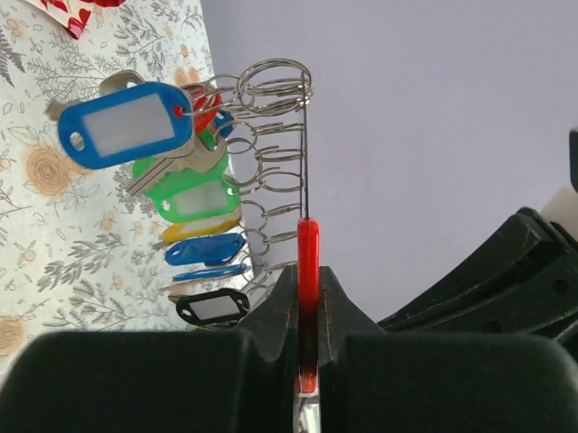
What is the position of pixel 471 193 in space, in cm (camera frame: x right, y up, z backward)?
(32.6, 4.1, -66.7)

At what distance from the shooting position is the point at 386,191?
2.342 ft

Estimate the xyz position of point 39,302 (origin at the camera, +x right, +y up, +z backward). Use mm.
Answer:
(-207, -72, -336)

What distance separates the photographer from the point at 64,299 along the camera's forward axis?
0.358 meters

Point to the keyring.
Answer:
(279, 188)

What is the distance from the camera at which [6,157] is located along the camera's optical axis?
1.068 ft

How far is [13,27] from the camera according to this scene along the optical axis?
1.131 feet

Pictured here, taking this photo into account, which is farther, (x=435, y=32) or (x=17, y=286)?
(x=435, y=32)

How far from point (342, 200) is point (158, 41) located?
40.3cm

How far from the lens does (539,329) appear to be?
0.508ft

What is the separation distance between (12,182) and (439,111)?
1.980 feet

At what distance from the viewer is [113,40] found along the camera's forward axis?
1.499ft

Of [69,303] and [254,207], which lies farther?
[254,207]

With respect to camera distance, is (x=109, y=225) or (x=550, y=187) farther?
(x=550, y=187)

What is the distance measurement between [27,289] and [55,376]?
0.354m

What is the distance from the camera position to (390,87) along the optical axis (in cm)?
67.1

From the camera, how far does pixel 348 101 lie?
69.7 cm

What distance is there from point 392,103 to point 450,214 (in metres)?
0.226
